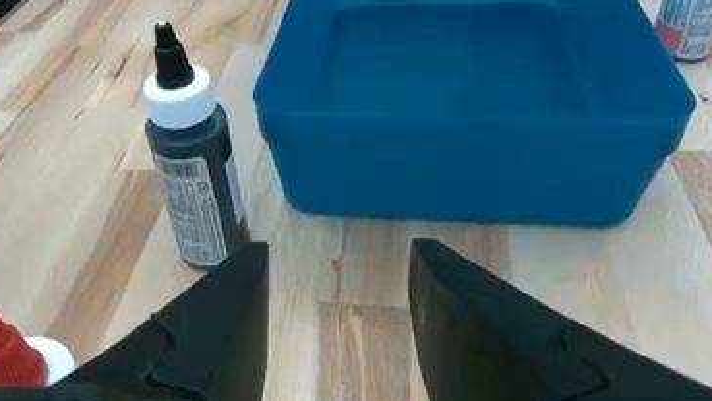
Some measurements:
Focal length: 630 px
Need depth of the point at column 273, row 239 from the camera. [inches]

12.3 inches.

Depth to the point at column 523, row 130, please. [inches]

10.7 inches.

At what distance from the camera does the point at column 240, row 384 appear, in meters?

0.078 meters.

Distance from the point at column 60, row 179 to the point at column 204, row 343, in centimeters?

32.3 centimeters.

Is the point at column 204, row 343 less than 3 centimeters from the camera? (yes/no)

No.

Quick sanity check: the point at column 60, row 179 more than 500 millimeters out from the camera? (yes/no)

No.

